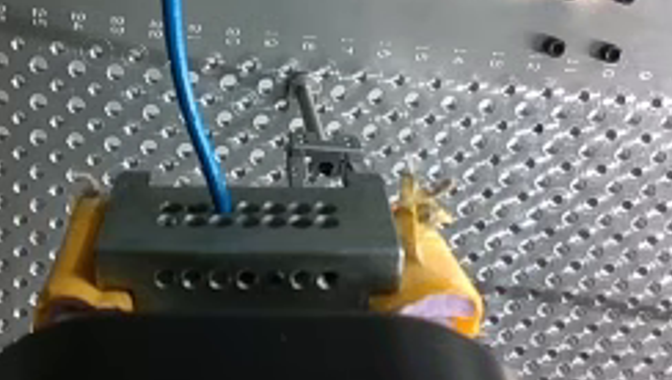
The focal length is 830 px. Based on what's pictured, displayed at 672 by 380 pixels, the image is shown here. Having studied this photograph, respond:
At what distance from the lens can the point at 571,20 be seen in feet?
1.522

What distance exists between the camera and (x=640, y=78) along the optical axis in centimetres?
48.0

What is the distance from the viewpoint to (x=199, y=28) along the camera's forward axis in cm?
44.6

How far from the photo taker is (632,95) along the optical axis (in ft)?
1.586

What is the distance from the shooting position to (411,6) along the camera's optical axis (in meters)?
0.453

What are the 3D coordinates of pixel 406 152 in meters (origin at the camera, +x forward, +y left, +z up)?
(0.484, -0.040, 0.021)

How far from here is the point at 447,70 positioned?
46.8cm

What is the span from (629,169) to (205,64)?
251 mm

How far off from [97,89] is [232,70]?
0.077m

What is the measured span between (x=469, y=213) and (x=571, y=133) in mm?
73

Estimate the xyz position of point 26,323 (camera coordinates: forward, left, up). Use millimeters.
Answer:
(502, 193, -84)

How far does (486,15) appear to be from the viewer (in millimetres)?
458

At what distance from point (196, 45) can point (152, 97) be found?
3.9cm

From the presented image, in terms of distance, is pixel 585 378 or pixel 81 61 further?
pixel 585 378

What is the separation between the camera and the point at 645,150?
496 mm
